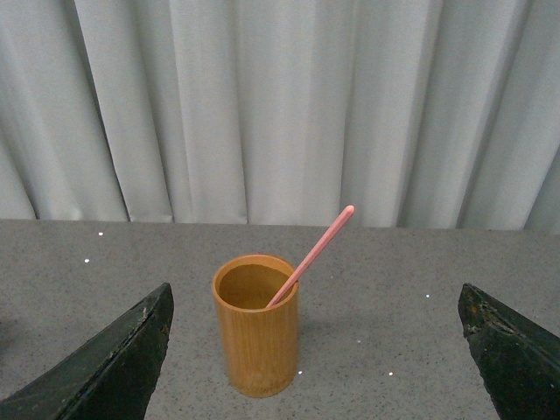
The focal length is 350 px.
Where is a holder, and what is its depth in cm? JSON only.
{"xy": [255, 325], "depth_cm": 30.1}
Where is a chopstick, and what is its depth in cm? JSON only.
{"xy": [314, 253], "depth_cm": 30.0}
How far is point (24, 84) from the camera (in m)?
0.53
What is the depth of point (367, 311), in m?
0.46
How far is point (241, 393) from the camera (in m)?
0.36
